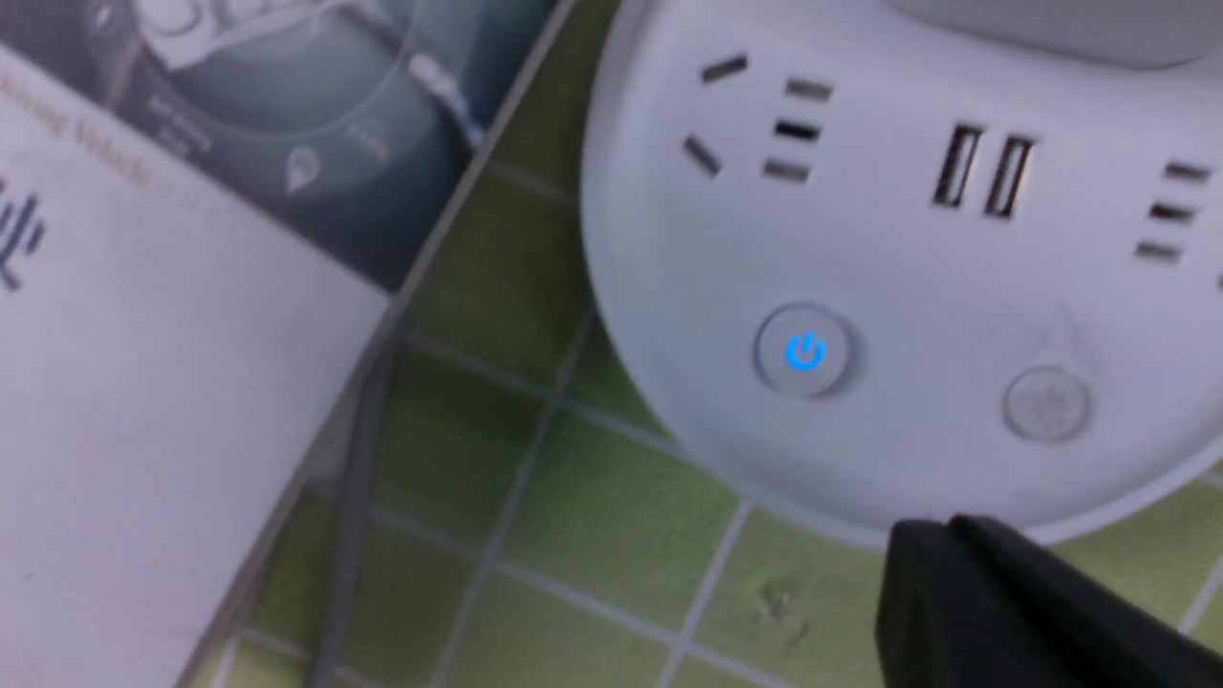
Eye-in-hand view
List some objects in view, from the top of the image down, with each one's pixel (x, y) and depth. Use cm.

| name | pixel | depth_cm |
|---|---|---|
| white printed box | [212, 211] | 14.4 |
| white power strip | [871, 266] | 14.6 |
| gray cable | [357, 479] | 19.0 |

